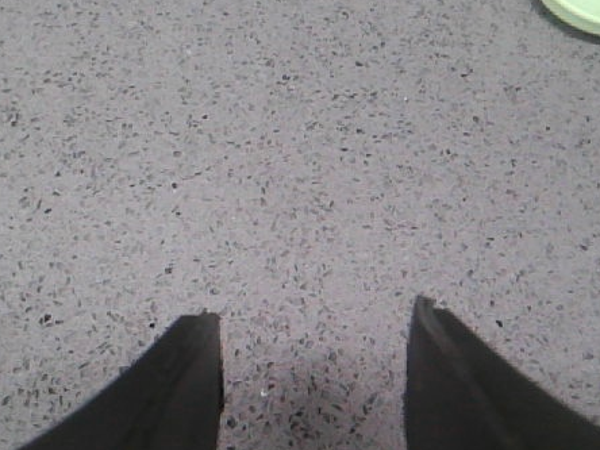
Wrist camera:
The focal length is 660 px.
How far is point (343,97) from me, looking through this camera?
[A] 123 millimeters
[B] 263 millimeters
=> [B] 263 millimeters
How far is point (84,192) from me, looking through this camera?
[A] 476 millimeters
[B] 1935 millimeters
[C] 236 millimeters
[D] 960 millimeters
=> [C] 236 millimeters
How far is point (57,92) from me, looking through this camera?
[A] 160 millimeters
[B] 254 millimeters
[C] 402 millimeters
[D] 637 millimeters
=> [B] 254 millimeters
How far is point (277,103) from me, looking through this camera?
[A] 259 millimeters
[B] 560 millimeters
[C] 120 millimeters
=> [A] 259 millimeters
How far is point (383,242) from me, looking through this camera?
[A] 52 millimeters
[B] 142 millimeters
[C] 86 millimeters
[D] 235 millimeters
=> [D] 235 millimeters
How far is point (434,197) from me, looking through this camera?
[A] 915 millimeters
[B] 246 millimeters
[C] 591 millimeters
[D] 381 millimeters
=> [B] 246 millimeters
